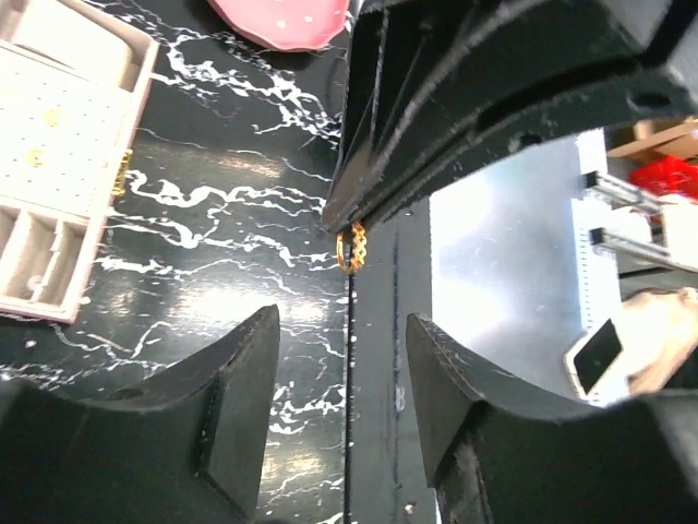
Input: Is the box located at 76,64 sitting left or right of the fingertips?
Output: From what I can see, left.
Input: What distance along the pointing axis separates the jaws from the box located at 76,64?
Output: Looks like 0.229 metres.
